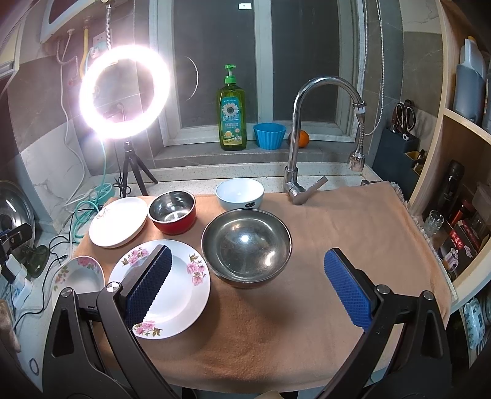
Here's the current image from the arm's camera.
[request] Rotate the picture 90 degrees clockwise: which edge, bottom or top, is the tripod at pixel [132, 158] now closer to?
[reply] top
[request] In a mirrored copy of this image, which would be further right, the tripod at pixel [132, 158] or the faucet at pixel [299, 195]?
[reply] the tripod
